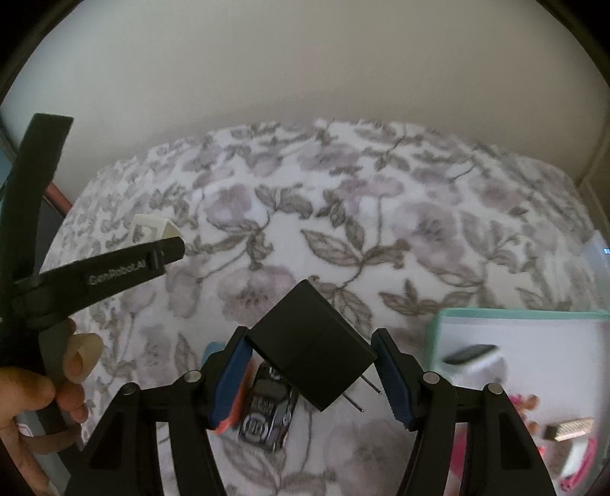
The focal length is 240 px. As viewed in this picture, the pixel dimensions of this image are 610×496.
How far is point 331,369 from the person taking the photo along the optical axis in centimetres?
9.4

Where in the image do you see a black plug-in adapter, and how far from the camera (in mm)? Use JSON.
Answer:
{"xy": [311, 351], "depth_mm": 96}

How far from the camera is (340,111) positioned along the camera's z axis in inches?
12.42

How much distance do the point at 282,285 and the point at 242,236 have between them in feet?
0.232

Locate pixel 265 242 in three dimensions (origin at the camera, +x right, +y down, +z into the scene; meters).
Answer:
(-0.041, -0.025, 0.218)

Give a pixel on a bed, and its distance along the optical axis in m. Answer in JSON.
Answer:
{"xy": [439, 236], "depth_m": 0.188}

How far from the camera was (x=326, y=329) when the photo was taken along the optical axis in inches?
3.88

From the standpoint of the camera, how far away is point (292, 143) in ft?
0.943

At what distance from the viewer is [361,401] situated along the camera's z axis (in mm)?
143

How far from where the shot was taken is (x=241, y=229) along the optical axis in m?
0.229

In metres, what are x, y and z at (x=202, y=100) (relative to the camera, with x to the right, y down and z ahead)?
(-0.204, -0.322, 0.329)

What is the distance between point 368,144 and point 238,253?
0.209m

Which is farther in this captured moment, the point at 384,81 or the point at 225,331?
the point at 384,81

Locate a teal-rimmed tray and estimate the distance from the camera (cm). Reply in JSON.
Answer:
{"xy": [433, 335], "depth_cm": 13.5}

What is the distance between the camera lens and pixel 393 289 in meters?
0.177

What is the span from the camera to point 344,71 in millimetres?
256

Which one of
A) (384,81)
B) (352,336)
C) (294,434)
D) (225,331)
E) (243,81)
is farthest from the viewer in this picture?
(243,81)

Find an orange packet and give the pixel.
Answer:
(239, 404)

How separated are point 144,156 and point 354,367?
59.5cm

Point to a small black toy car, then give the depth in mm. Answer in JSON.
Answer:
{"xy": [269, 416], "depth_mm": 126}

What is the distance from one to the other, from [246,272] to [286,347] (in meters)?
0.122

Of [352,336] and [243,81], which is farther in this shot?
[243,81]
